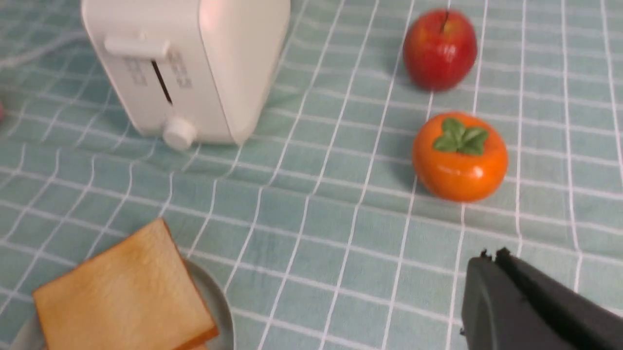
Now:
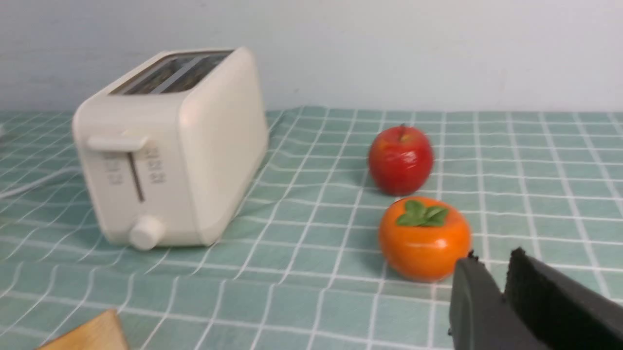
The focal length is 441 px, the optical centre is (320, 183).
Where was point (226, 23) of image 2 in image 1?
out of view
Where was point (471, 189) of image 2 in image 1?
[511, 88]
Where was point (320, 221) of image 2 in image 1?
[349, 119]
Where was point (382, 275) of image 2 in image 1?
[413, 189]
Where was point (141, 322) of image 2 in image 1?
[187, 221]
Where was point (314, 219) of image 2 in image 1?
[344, 117]
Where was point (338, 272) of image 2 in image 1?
[370, 183]
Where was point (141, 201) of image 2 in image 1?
[169, 103]
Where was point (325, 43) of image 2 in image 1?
out of view
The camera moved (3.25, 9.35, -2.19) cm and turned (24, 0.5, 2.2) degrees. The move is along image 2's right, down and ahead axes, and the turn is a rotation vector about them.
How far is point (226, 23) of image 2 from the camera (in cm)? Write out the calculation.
Match in image 1: out of view, so can't triangulate
Depth: about 76.4 cm
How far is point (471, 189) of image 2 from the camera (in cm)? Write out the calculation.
Match in image 1: (511, 88)
Lens distortion: small
Corrected for the turn = (511, 88) rotated by (-24, -0.5, -2.2) degrees = (505, 268)
Disparity in y = 268 - 189 = 79 px
Pixels from centre = 268 - 183 = 85 px
Depth = (focal length * move down - pixels from centre * move ahead) / disparity = (441 * 9.35 - 85 * (-2.19)) / 79 = (4123.35 - (-186.15)) / 79 = 4309.5 / 79 = 54.6 cm
